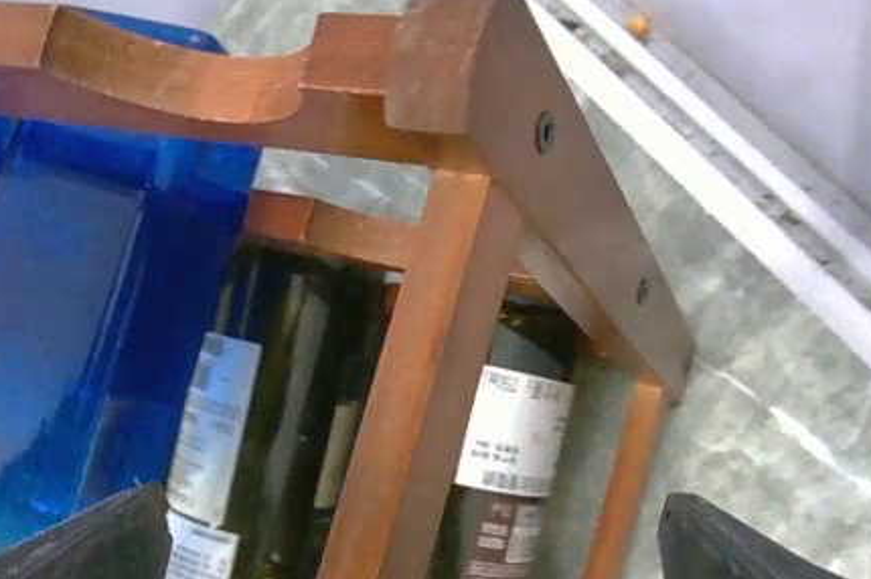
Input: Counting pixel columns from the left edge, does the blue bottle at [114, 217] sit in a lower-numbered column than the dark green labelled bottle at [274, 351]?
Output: yes
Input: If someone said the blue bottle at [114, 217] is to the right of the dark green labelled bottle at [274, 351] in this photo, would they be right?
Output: no
